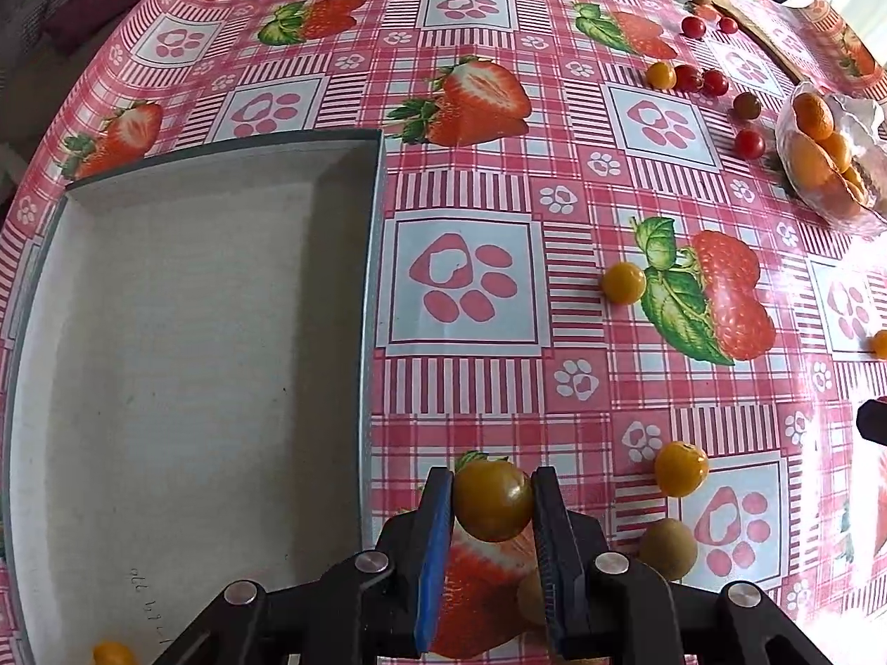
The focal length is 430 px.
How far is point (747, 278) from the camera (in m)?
0.209
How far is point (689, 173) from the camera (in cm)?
22.3
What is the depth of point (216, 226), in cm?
18.2
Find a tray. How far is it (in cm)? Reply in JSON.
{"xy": [208, 338], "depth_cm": 16.7}
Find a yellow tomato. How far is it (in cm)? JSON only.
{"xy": [493, 500], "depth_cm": 10.8}
